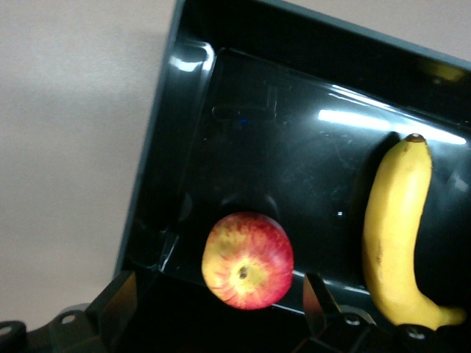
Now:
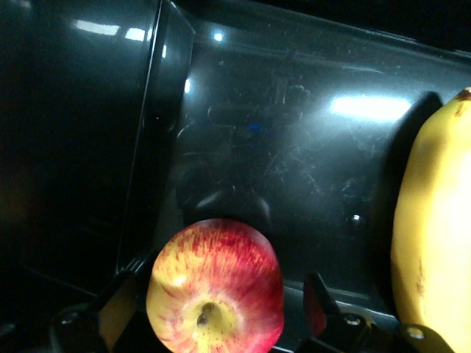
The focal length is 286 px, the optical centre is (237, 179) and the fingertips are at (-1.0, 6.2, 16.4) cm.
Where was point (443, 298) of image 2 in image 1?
[392, 266]
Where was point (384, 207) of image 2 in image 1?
[358, 207]
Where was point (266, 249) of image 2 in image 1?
[282, 231]
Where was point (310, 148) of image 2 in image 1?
[311, 165]
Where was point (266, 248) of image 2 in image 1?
[282, 231]
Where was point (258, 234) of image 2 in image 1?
[275, 222]
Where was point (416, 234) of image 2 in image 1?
[378, 225]
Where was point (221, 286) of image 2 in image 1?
[256, 253]
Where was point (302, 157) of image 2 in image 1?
[305, 170]
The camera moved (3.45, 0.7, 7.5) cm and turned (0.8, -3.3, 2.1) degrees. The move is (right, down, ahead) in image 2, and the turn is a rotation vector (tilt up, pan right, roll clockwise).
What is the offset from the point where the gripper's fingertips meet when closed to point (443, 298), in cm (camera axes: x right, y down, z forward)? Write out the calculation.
Same point in image 1: (392, 266)
Lens distortion: small
With the camera's turn undone = (392, 266) rotated by (-0.8, 3.3, -2.1) degrees = (418, 267)
Parallax in y = 267 - 298 = -31 px
Pixels from centre = 267 - 179 = 88 px
Depth = (focal length * move down - pixels from centre * move ahead) / parallax = (286 * 0.7 - 88 * 7.5) / (-31) = (200.2 - 660) / (-31) = -459.8 / (-31) = 14.8 cm
Right of the camera = (x - centre x) * depth / focal length = (443 - 237) * 14.8 / 286 = 10.7 cm
Down from the camera = (y - centre y) * depth / focal length = (298 - 179) * 14.8 / 286 = 6.2 cm
From the fingertips = (right, down, depth) - fingertips = (10.7, 6.2, 14.8) - (-1.0, 6.2, 16.4) = (11.7, 0.0, -1.6) cm
Between the fingers? no
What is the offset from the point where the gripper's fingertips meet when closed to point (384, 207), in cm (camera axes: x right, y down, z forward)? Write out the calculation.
Same point in image 1: (358, 207)
Lens distortion: small
With the camera's turn undone = (358, 207) rotated by (-0.8, 3.3, -2.1) degrees = (379, 207)
Parallax in x = 379 - 384 = -5 px, too small to triangulate
Estimated depth: about 18.0 cm
Right of the camera = (x - centre x) * depth / focal length = (384 - 237) * 18.0 / 286 = 9.3 cm
Down from the camera = (y - centre y) * depth / focal length = (207 - 179) * 18.0 / 286 = 1.8 cm
From the fingertips = (right, down, depth) - fingertips = (9.3, 1.8, 18.0) - (-1.0, 6.2, 16.4) = (10.3, -4.4, 1.6) cm
Between the fingers? no
